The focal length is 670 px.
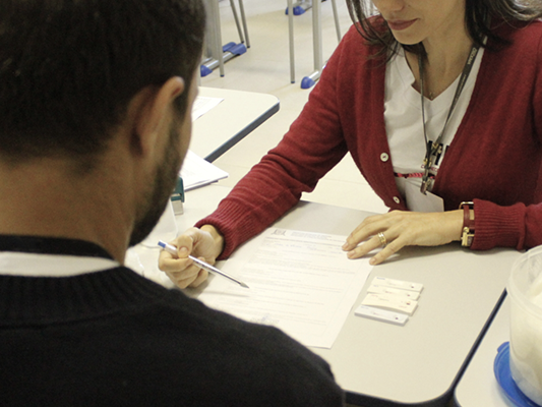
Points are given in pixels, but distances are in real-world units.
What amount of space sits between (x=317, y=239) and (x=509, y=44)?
52cm

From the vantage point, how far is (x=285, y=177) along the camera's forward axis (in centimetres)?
139

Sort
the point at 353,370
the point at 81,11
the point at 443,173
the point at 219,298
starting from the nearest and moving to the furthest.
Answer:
the point at 81,11
the point at 353,370
the point at 219,298
the point at 443,173

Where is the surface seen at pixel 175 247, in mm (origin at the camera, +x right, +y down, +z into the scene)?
(-157, 73, 1116)

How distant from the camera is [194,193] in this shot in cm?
148

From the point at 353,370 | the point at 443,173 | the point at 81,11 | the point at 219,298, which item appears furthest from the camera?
the point at 443,173

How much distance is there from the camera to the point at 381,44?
1.39 meters

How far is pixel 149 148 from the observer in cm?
57

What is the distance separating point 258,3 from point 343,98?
5.45m

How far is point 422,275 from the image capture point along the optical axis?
1.12m

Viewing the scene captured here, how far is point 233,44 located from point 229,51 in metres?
0.17

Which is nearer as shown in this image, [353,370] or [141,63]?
[141,63]

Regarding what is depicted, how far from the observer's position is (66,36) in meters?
0.49

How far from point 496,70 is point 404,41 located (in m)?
0.18

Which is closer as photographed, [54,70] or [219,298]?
[54,70]

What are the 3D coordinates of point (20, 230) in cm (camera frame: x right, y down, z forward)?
(-19, 2, 52)

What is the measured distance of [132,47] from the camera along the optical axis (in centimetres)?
52

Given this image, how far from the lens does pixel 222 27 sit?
19.1ft

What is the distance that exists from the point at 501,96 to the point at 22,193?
0.98 metres

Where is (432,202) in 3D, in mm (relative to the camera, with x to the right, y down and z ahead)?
(336, -1, 1381)

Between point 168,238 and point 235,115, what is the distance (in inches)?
29.4

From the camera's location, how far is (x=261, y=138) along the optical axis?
360 centimetres

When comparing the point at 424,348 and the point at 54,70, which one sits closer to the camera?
the point at 54,70
